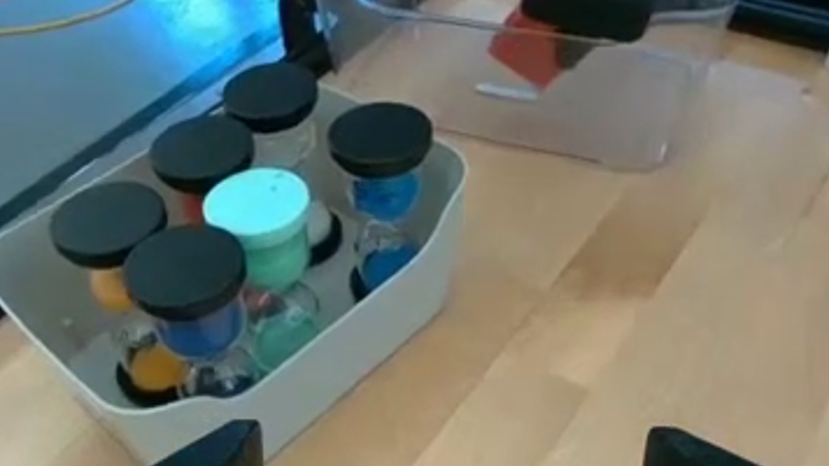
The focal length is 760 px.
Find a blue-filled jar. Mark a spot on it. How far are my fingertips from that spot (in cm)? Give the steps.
Where the fingertips would meet: pixel (449, 456), depth ≈ 11.0 cm
Blue-filled jar: pixel (182, 266), depth ≈ 28.5 cm
Ahead = object depth - fingertip depth = 28.5 - 11.0 = 17.5 cm
Right of the fingertips ≈ -8.4 cm
Down from the fingertips ≈ -4.1 cm
Distance = √(ahead² + right² + down²) = √(17.5² + (-8.4)² + (-4.1)²) = 19.8 cm
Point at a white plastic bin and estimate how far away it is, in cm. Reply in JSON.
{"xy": [33, 283], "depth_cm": 35.0}
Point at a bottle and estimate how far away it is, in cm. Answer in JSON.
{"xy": [110, 215], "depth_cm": 30.8}
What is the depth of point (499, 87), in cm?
45.6
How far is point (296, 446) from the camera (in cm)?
34.9
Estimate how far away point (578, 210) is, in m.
0.443
